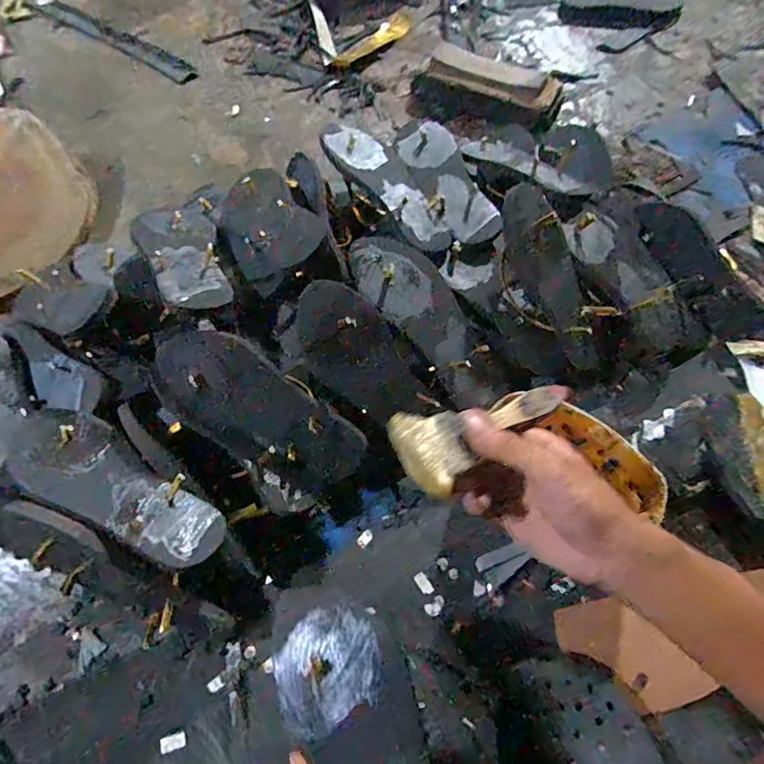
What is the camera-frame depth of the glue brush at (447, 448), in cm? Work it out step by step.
Edges: (387, 432), (565, 399)
Real size across the line of sight ≈ 12.8 cm
Size in pixels = √((565 − 387)² + (432 − 399)²) = 181 px
Focal length ≈ 510 px
Depth = focal length × real size ÷ size in pixels = 510 × 12.8 ÷ 181 = 36.1 cm
